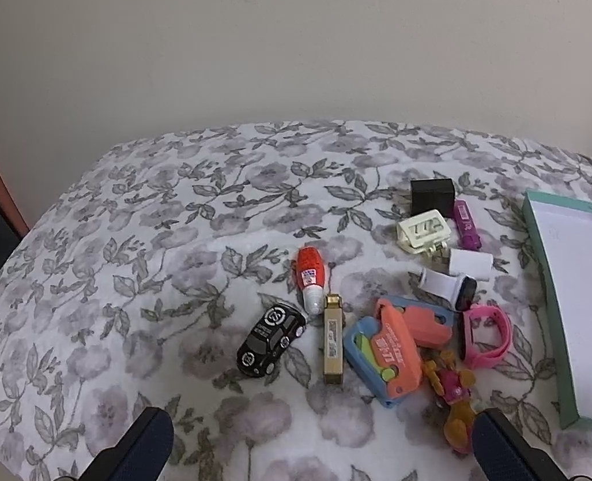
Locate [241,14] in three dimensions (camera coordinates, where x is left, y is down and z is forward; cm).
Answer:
(10.7, -43.7, 57.1)

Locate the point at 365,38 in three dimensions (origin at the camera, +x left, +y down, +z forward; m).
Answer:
(-0.112, -0.359, 0.542)

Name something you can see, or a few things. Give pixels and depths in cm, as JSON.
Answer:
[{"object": "black toy car", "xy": [271, 338], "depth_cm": 28.9}, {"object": "orange-and-white tube", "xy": [309, 279], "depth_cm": 33.6}, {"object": "orange-and-blue toy", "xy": [388, 357], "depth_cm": 25.2}, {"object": "purple stick", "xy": [466, 224], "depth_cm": 37.3}, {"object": "black cube", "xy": [430, 194], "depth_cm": 38.4}, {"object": "gold bar", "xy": [334, 339], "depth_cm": 28.2}]

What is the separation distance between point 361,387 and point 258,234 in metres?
0.224

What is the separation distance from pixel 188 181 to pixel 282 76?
273 mm

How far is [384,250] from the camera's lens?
0.375 metres

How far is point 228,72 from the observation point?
0.660 m

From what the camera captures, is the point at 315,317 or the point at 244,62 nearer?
the point at 315,317

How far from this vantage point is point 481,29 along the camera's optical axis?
457mm

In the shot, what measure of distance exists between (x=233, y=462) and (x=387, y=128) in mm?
553

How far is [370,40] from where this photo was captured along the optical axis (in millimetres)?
540

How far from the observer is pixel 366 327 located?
0.276 metres

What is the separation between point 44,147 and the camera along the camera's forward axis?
0.957 metres

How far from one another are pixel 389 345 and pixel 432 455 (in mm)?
92

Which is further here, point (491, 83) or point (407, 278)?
point (491, 83)

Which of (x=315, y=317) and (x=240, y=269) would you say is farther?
(x=240, y=269)

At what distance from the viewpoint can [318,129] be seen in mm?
623

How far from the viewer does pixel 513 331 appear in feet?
0.902
